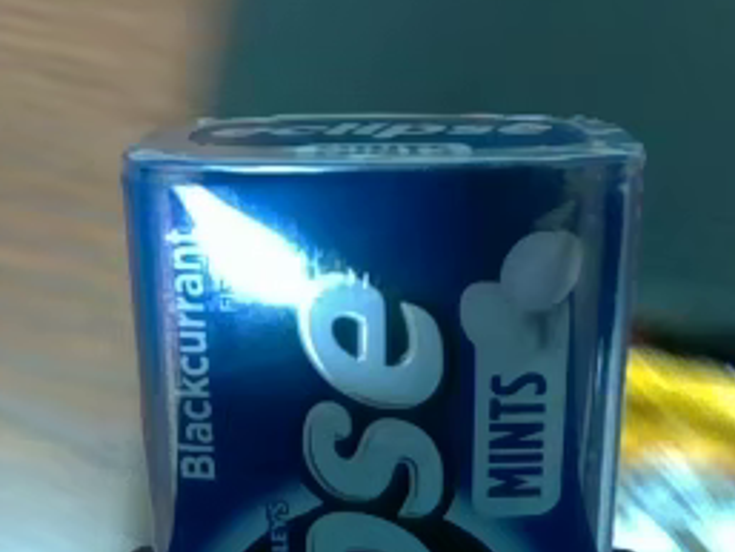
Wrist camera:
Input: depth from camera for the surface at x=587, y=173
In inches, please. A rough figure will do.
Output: 3 in.
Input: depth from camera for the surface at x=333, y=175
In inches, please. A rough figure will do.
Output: 3 in.
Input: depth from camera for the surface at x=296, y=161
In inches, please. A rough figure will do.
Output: 3 in.
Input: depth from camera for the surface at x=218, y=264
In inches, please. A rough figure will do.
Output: 3 in.
